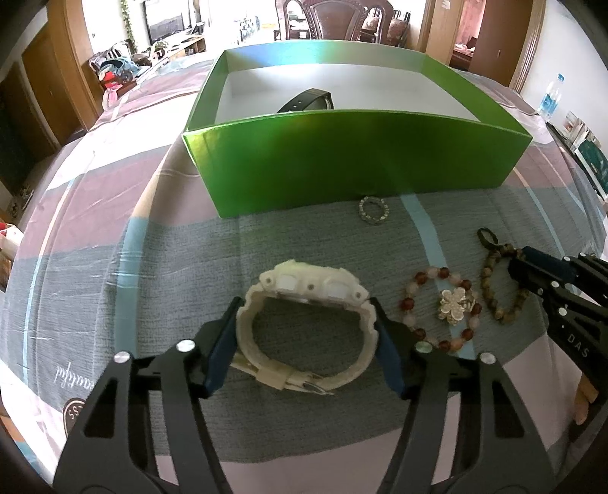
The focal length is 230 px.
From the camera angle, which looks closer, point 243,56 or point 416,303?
point 416,303

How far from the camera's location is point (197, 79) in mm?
317

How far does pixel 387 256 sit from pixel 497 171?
0.490 feet

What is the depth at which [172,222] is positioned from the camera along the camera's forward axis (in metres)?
0.153

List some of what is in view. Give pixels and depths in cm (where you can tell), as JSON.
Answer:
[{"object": "small sparkly ring", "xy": [374, 210]}, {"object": "water bottle", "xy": [551, 95]}, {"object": "cream white watch", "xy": [308, 327], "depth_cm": 12.0}, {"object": "green box", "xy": [342, 160], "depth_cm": 12.8}, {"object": "black watch", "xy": [310, 101], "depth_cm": 17.5}]

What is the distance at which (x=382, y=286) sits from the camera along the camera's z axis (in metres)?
0.132

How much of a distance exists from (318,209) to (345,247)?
0.033m

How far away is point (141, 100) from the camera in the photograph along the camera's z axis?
29.9cm

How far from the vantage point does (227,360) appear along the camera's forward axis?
8.4 cm

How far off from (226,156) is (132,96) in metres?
0.459

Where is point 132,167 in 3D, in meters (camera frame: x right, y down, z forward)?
(-0.186, -0.080, 0.194)

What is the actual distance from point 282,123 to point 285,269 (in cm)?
6.8

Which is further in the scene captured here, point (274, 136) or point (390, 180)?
point (390, 180)

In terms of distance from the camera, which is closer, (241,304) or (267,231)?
(241,304)

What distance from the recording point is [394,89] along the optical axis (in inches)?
10.48

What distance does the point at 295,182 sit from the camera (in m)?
0.139

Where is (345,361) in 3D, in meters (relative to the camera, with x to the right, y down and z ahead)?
(0.022, 0.063, 0.110)

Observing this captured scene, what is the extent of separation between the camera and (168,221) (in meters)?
0.152
